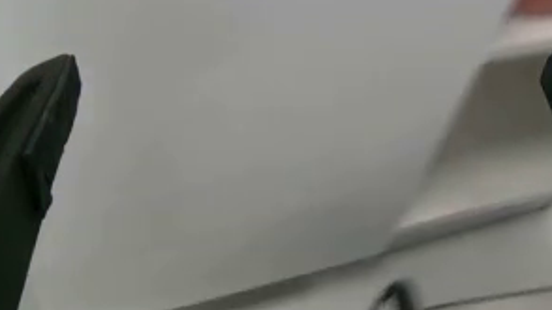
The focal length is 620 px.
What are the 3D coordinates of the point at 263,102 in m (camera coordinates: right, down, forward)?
(-0.009, -0.038, 0.442)

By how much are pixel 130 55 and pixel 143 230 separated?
190mm

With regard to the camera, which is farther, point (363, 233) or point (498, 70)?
point (498, 70)

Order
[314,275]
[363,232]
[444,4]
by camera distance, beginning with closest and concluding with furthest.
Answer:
[444,4], [363,232], [314,275]

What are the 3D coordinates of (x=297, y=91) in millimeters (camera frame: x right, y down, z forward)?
(16, -47, 447)

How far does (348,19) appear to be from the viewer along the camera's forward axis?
411mm

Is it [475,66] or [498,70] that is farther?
[498,70]

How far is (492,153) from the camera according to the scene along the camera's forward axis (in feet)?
2.75

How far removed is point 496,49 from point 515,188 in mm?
336

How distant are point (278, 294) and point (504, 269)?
324mm

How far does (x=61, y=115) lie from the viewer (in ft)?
0.38

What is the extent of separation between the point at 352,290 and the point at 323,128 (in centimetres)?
37.6

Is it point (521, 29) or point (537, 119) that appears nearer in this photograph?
point (521, 29)

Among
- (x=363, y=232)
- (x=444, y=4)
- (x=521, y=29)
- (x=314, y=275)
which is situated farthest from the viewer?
(x=314, y=275)

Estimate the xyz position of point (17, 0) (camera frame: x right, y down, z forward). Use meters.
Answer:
(-0.134, -0.080, 0.309)

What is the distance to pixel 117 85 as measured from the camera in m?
0.38

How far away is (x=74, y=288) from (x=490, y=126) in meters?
0.60

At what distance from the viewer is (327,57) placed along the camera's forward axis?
1.413ft

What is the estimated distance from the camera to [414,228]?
75.3 cm

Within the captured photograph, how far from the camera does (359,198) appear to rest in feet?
1.99

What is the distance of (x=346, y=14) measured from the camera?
1.329 feet

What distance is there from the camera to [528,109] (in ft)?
2.93

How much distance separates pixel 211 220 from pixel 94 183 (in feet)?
0.41
